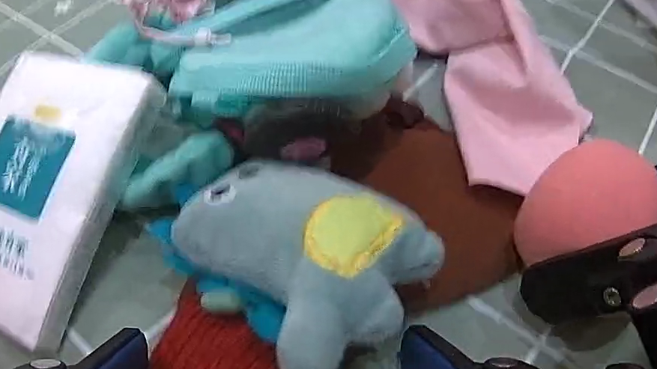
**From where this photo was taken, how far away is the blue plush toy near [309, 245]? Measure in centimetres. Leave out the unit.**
13.9

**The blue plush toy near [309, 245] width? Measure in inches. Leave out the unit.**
1.9

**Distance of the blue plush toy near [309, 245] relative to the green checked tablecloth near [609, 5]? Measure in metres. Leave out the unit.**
0.245

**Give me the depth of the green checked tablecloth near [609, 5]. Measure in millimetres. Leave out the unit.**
257

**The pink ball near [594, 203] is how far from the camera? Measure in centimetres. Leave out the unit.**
13.3

